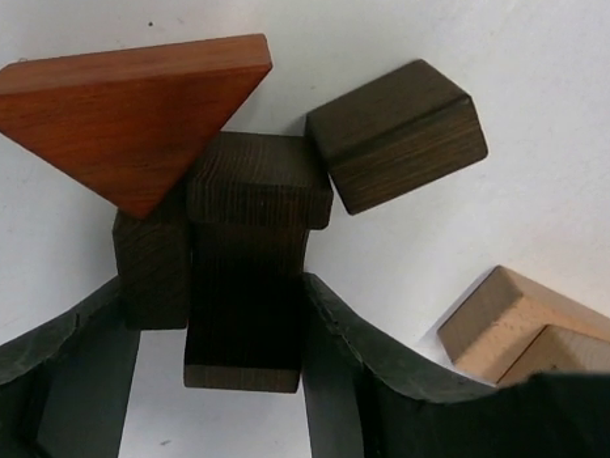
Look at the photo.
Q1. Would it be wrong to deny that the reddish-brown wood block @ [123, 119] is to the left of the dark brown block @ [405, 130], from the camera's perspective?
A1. Yes.

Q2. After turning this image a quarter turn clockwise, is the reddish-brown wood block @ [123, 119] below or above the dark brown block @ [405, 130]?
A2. Above.

